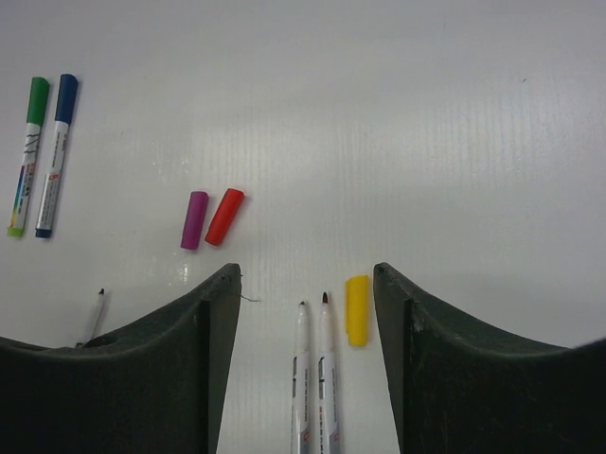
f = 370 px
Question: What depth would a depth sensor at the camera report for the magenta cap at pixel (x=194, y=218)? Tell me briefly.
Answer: 10.3 in, roughly.

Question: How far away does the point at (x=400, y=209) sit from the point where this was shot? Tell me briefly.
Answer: Looks like 8.9 in.

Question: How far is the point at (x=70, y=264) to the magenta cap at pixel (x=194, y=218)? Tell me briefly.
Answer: Straight line: 4.9 in.

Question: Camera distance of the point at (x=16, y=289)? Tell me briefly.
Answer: Estimated at 12.3 in.

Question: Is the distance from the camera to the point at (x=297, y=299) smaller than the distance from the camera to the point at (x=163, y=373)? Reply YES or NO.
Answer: NO

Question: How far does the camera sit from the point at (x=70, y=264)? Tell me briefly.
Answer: 11.8 in or so.

